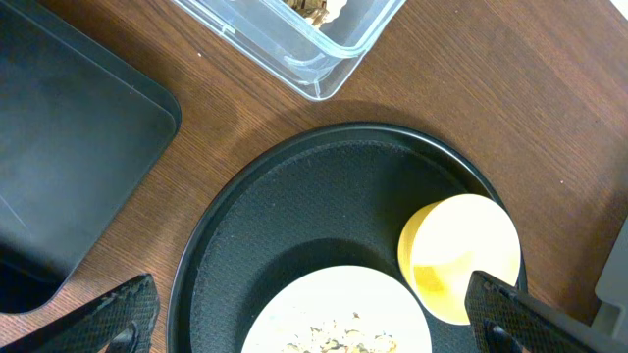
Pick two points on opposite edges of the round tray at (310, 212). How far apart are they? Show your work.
Physical size ≈ 30.4 cm
Opposite edges: (173, 282), (468, 162)
Size in pixels = √((468 − 173)² + (282 − 162)²) = 318 px
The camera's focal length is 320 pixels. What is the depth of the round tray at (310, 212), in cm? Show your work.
Distance = focal length × physical size ÷ size in pixels = 320 × 30.4 ÷ 318 = 30.6 cm
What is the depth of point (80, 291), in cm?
25.7
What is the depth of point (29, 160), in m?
0.25
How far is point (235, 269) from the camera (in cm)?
28.8
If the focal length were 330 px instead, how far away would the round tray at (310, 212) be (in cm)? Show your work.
Distance = focal length × physical size ÷ size in pixels = 330 × 30.4 ÷ 318 = 31.5 cm
